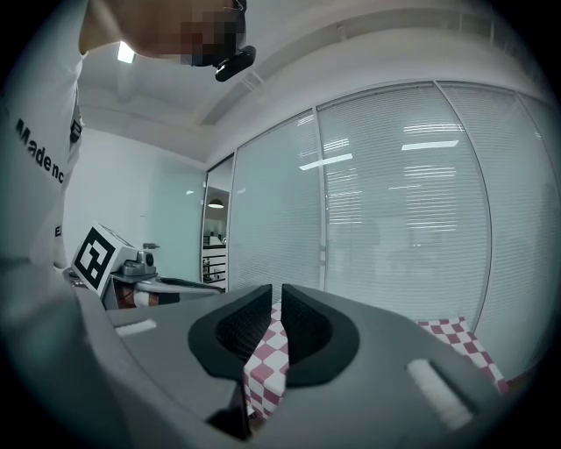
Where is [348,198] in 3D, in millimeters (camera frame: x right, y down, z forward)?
(461, -160, 819)

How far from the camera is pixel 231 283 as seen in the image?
1511mm

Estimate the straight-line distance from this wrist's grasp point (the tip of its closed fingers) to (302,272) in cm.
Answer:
93.5

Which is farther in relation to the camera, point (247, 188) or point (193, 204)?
point (193, 204)

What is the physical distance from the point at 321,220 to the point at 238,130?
1858mm

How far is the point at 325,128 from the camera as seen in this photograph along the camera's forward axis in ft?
3.109

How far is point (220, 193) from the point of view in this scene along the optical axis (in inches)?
104.92

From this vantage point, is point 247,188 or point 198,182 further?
point 198,182

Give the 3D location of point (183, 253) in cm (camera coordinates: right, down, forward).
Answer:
(-165.5, 54.3, 198.6)

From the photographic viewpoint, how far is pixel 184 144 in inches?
79.67

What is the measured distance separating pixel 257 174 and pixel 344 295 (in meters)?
1.356

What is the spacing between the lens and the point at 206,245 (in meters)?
2.519

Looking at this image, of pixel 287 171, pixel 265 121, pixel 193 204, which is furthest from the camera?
pixel 193 204

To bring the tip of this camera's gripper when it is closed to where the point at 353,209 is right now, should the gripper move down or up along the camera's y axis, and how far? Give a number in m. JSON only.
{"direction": "up", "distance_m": 0.140}

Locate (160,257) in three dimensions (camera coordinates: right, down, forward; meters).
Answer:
(-1.894, 0.557, 1.678)

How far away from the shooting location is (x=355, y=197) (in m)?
0.793

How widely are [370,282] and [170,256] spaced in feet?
8.592

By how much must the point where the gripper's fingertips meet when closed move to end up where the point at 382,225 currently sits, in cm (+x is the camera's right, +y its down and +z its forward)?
(62.8, -3.4, 57.4)

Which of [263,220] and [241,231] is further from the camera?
[241,231]

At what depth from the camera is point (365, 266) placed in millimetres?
713

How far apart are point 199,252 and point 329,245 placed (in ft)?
7.505

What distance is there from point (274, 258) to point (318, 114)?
4.497 feet

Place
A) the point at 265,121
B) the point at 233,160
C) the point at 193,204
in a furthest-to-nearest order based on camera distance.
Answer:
the point at 193,204
the point at 233,160
the point at 265,121

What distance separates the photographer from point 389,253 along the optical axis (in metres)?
0.639

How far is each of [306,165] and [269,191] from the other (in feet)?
1.381

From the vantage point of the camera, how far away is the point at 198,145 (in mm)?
2240

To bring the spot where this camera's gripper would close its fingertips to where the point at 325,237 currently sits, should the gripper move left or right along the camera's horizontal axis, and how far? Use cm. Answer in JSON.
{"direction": "right", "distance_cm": 32.3}
